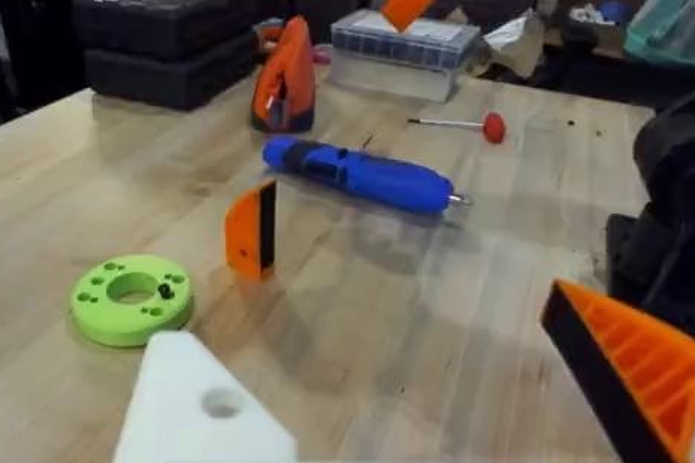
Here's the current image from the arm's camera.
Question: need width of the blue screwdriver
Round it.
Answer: approximately 0.04 m

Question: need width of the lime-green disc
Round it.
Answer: approximately 0.09 m

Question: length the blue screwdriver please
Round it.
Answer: approximately 0.23 m

